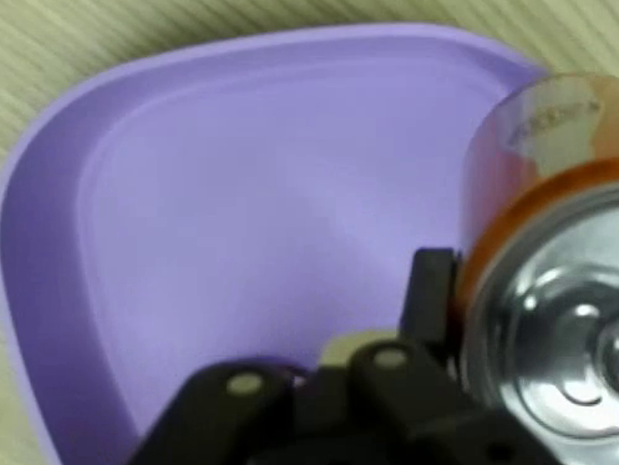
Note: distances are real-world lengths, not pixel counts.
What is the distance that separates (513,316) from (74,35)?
186mm

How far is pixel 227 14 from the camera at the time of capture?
27.2 cm

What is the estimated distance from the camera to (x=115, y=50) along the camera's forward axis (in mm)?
279

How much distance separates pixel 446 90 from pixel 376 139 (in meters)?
0.026

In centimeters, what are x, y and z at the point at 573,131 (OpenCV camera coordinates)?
(4.8, -1.8, 15.9)

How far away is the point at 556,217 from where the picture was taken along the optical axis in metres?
0.134

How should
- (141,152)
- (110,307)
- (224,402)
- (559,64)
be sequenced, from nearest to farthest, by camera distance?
(224,402)
(559,64)
(141,152)
(110,307)

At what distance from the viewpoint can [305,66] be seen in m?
0.269

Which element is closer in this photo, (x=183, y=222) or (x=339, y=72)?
(x=339, y=72)

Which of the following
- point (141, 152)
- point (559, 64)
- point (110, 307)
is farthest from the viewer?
point (110, 307)

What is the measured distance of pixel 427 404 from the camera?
0.108 metres

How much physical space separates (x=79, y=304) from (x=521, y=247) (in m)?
0.199

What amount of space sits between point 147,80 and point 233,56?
26 millimetres

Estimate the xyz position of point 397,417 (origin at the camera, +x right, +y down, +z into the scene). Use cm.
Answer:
(1.0, 2.1, 10.6)

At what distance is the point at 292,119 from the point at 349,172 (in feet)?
0.079

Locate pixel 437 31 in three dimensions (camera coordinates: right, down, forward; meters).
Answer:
(0.034, -0.053, 0.237)

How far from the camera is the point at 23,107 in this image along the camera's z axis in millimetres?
289

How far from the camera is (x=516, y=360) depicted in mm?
139

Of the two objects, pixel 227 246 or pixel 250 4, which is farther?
pixel 227 246

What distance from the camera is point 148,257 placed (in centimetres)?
30.1

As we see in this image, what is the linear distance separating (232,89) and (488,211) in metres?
0.139

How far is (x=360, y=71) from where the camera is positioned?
27.0 centimetres

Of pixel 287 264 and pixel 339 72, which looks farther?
pixel 287 264
